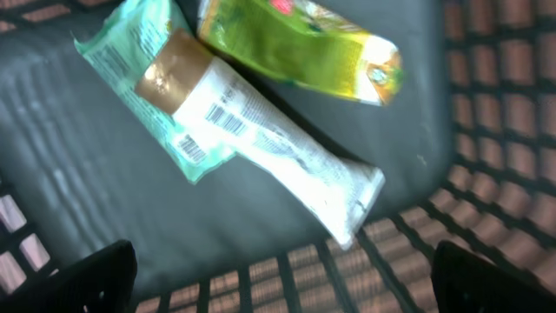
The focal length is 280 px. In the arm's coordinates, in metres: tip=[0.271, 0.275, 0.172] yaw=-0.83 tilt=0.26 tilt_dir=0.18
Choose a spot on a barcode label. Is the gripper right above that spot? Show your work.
Barcode label: pixel (222, 118)
Spot straight below the gripper: (256, 168)
Offset right in the picture ≈ -0.021 m
Offset up in the picture ≈ 0.037 m
Picture right, in the arm's axes = (cos(yaw), sin(yaw)) = (cos(-0.83), sin(-0.83)) = (0.675, -0.738)
Picture up, in the arm's axes = (-sin(yaw), cos(yaw)) = (0.738, 0.675)
Move = offset right * picture right + offset up * picture up = -0.021 * (0.675, -0.738) + 0.037 * (0.738, 0.675) = (0.013, 0.040) m
New position = tip + move = (0.271, 0.275) + (0.013, 0.040) = (0.284, 0.315) m
Length of the move = sqrt(0.013^2 + 0.040^2) = 0.042 m
Lined up (within 0.02 m)? 0.042 >= 0.02, so no
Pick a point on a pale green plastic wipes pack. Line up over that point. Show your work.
Pale green plastic wipes pack: pixel (120, 52)
Spot straight below the gripper: (256, 168)
Offset right in the picture ≈ -0.096 m
Offset up in the picture ≈ 0.079 m
Picture right, in the arm's axes = (cos(yaw), sin(yaw)) = (cos(-0.83), sin(-0.83)) = (0.675, -0.738)
Picture up, in the arm's axes = (-sin(yaw), cos(yaw)) = (0.738, 0.675)
Move = offset right * picture right + offset up * picture up = -0.096 * (0.675, -0.738) + 0.079 * (0.738, 0.675) = (-0.006, 0.124) m
New position = tip + move = (0.271, 0.275) + (-0.006, 0.124) = (0.265, 0.399) m
Length of the move = sqrt((-0.006)^2 + 0.124^2) = 0.124 m
Lined up before the move (within 0.02 m)? 0.124 >= 0.02, so no
